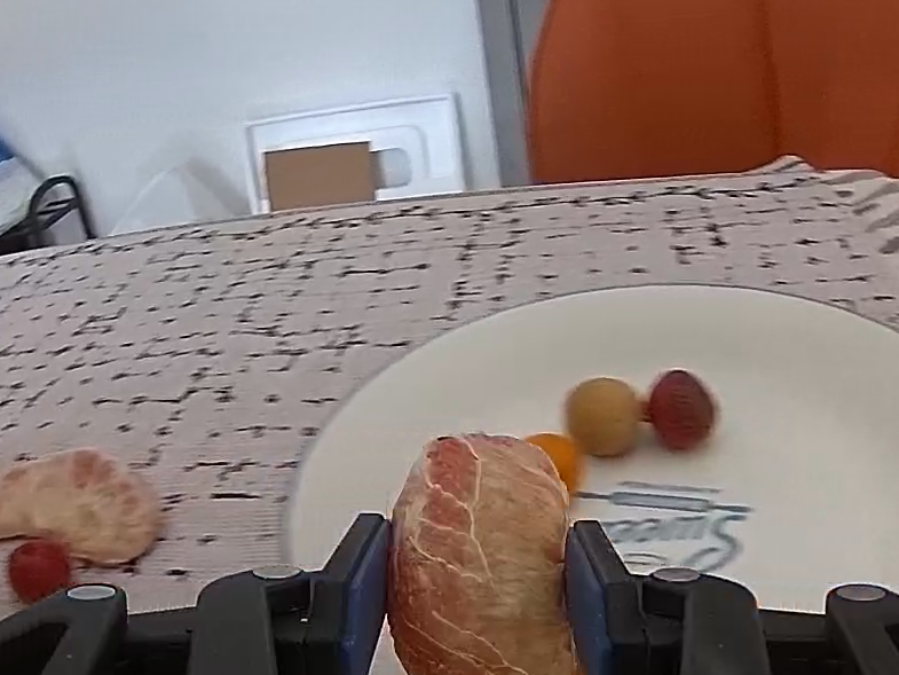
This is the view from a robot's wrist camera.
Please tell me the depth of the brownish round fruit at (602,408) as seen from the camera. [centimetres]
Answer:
Approximately 27.5 centimetres.
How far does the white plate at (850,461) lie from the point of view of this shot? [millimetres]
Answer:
Depth: 251 millimetres.
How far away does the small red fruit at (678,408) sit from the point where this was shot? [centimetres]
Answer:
27.3 centimetres.
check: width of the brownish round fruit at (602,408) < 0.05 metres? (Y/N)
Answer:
Y.
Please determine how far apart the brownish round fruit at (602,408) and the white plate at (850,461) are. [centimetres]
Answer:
Approximately 8.2 centimetres.
